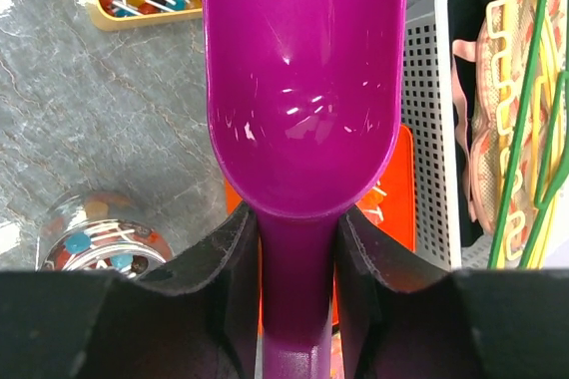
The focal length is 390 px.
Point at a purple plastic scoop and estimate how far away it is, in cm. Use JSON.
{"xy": [303, 26], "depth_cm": 12.8}
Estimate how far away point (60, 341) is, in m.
0.03
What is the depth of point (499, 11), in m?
0.37
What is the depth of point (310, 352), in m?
0.13
